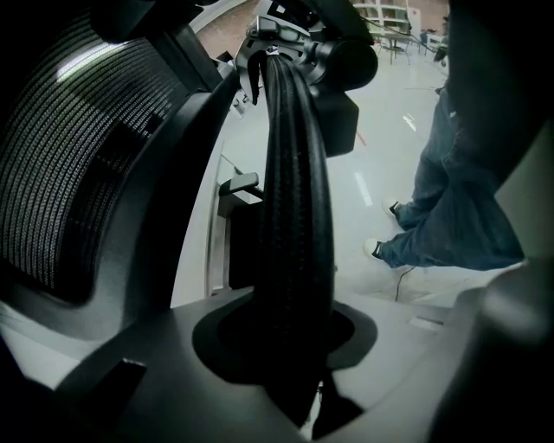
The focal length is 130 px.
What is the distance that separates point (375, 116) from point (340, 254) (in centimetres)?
164.6

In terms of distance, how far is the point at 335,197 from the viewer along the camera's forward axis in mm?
1076

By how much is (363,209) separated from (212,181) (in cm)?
108.0

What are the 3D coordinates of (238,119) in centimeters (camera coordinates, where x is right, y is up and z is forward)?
(-87.8, 215.6, 231.4)

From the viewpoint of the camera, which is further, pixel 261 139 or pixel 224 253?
pixel 261 139

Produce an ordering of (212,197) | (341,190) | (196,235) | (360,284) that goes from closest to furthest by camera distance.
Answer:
1. (196,235)
2. (212,197)
3. (360,284)
4. (341,190)

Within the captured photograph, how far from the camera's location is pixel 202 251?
49.5 cm

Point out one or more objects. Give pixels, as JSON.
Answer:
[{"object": "ribbed black armrest", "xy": [295, 199]}]

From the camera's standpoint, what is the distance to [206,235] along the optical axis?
0.525m

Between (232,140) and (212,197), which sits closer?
(212,197)

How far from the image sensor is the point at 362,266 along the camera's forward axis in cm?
84.4

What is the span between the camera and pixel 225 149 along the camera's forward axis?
2103mm

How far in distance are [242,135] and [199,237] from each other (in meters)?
2.193

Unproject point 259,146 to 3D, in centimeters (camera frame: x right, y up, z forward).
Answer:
(-29.2, 105.8, 170.4)

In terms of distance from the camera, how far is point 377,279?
77.0 cm

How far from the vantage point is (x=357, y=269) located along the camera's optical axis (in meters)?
0.853

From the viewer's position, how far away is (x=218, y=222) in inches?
39.85

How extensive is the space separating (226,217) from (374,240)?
1181 mm
